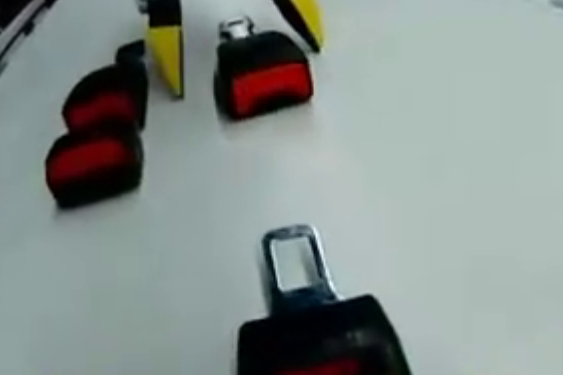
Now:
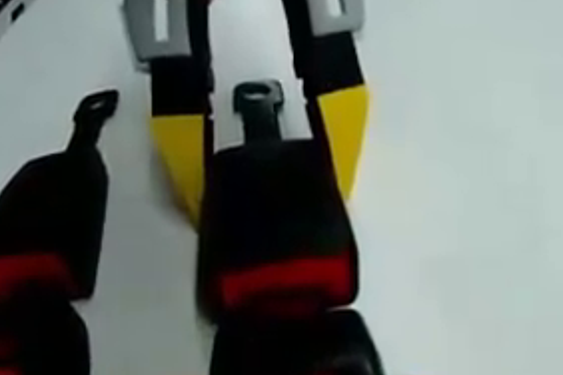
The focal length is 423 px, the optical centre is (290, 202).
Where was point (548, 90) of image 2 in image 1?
[458, 6]
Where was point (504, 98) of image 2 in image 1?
[420, 12]
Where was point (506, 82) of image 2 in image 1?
[423, 4]
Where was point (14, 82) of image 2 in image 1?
[54, 54]
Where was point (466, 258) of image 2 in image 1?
[383, 85]
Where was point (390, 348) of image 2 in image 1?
[333, 126]
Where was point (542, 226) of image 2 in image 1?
[440, 69]
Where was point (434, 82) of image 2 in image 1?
[367, 9]
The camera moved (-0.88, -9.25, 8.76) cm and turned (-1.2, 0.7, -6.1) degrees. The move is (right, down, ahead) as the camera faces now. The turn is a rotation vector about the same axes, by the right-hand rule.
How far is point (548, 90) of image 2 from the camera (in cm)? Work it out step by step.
Match in image 1: (458, 6)
Lens distortion: too large to triangulate
Depth by eye ≈ 24.4 cm
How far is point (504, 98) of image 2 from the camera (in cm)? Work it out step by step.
Match in image 1: (420, 12)
Lens distortion: too large to triangulate
Depth by eye ≈ 23.5 cm
